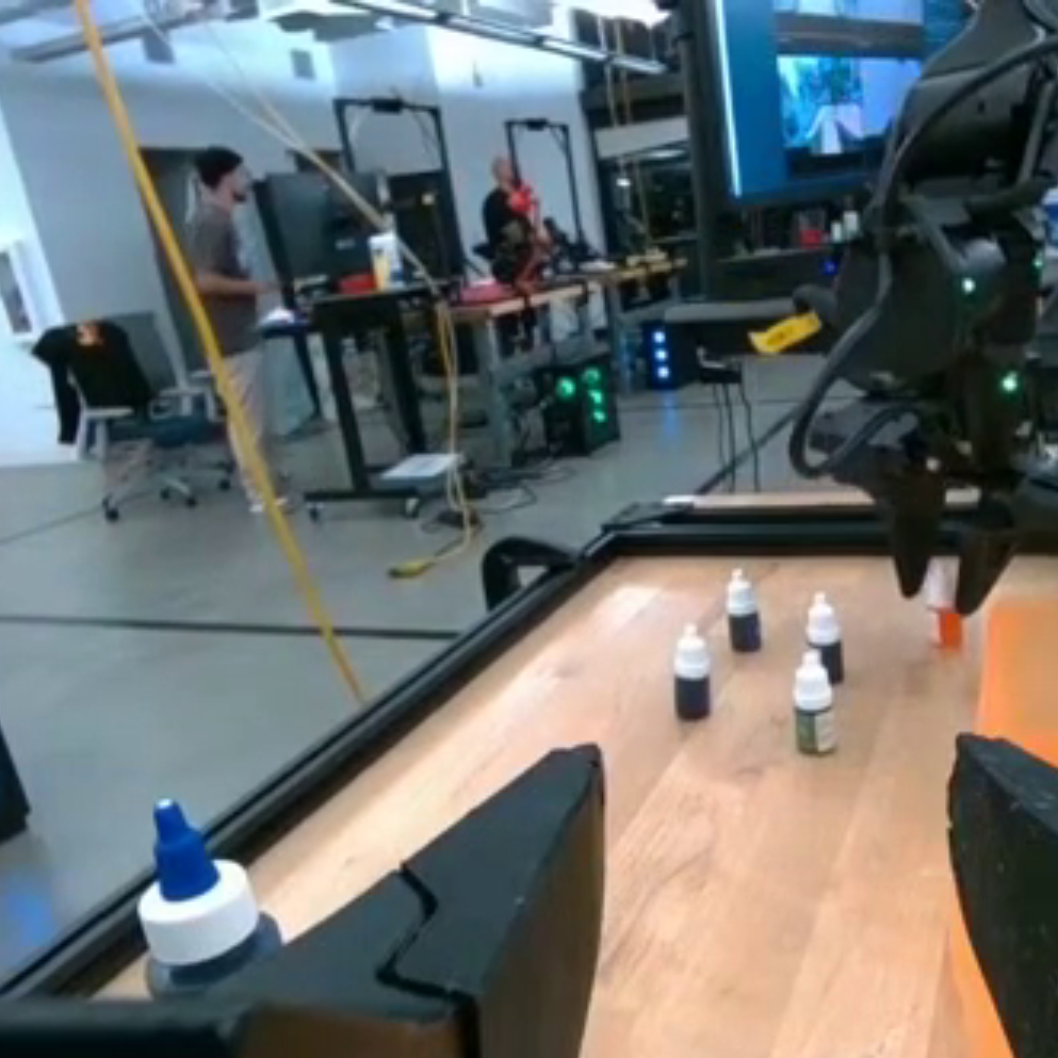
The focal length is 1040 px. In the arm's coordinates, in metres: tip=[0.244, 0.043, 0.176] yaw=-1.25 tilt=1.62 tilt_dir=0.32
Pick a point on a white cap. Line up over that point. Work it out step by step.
White cap: at (688, 660)
Spot straight below the gripper: below the picture
Error right in the picture ~ -0.020 m
Error up in the picture ~ 0.407 m
Picture right, in the arm's axes = (cos(yaw), sin(yaw)) = (cos(-1.25), sin(-1.25)) = (0.315, -0.949)
Picture up, in the arm's axes = (-sin(yaw), cos(yaw)) = (0.949, 0.315)
Move = error right * picture right + error up * picture up = -0.020 * (0.315, -0.949) + 0.407 * (0.949, 0.315) = (0.380, 0.147) m
New position = tip + move = (0.244, 0.043) + (0.380, 0.147) = (0.624, 0.190) m
Distance to move = sqrt(0.380**2 + 0.147**2) = 0.407 m
Lined up before moving (within 0.02 m)? 0.407 >= 0.02, so no
